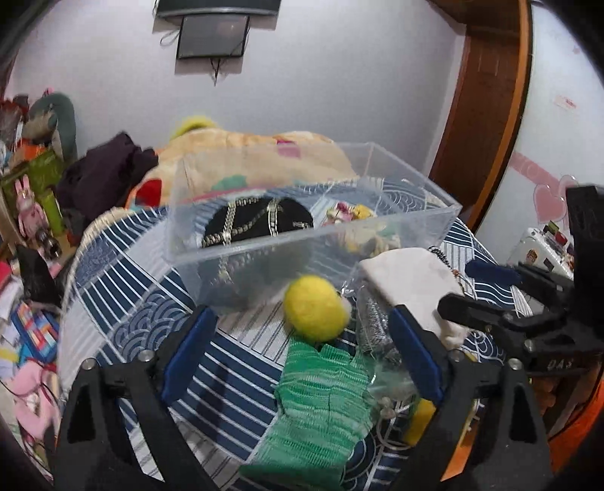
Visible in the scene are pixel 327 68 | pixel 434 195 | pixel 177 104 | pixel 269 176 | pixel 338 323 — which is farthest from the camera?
pixel 327 68

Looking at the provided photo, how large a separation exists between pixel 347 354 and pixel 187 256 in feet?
0.385

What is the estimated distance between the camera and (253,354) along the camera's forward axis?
15.1cm

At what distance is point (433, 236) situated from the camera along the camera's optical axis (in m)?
0.210

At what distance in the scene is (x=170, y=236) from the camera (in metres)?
0.128

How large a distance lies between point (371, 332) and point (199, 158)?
233 millimetres

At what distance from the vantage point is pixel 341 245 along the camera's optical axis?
0.161 meters

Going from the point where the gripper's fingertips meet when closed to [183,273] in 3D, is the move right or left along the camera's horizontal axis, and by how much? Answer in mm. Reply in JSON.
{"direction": "left", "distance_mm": 71}

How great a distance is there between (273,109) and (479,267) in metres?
1.524

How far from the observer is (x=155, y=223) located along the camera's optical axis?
0.243 meters

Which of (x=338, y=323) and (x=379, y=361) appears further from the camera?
(x=338, y=323)

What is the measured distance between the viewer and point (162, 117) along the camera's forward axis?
1087 mm

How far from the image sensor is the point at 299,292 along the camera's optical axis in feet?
0.476

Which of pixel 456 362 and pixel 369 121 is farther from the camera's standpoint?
pixel 369 121

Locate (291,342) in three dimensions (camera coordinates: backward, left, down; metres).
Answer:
(-0.151, 0.007, 0.067)

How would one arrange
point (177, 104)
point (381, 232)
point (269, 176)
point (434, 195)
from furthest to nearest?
point (177, 104) → point (269, 176) → point (434, 195) → point (381, 232)

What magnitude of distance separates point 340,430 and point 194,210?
0.268 metres

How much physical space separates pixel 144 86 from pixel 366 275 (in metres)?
1.575

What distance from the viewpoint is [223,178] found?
258mm

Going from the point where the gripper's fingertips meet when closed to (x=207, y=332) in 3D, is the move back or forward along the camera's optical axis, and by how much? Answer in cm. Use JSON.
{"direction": "back", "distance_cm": 3.2}

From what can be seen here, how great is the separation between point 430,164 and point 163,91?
8.040 ft

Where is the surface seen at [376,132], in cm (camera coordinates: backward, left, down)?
(-170.0, -61.2, -92.8)

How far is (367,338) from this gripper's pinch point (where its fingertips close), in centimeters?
5.0

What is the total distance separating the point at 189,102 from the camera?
110.4 centimetres

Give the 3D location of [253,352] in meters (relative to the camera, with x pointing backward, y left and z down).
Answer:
(-0.152, 0.035, 0.078)

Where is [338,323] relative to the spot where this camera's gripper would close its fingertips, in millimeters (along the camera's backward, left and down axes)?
(-12, -23, 16)

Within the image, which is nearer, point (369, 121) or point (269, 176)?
point (269, 176)
